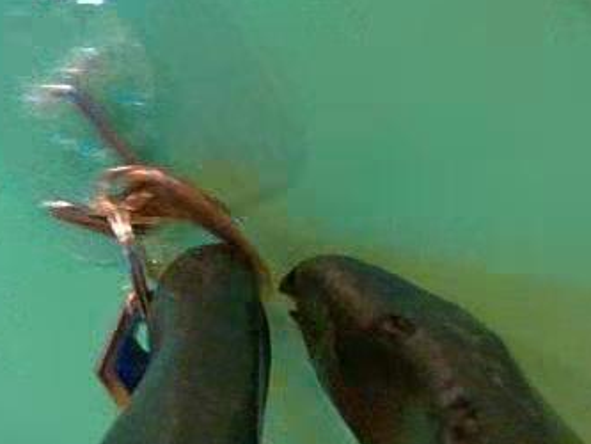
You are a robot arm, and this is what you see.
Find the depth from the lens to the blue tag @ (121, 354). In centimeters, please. 11 centimeters.
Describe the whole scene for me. Two dark gripper fingers reach up from the bottom of the photo over a green background. Near the left finger is a blurry bunch of brown and shiny pieces, with a dark blue, brown-edged piece hanging below. The rest of the view is mostly plain green, with a yellowish tint toward the lower right.
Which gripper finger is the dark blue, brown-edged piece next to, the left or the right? The left finger
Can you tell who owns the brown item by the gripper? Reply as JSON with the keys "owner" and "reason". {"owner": null, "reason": "The photo can't show who owns it, so I can't tell."}
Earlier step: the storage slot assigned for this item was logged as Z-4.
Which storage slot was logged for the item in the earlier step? Slot Z-4
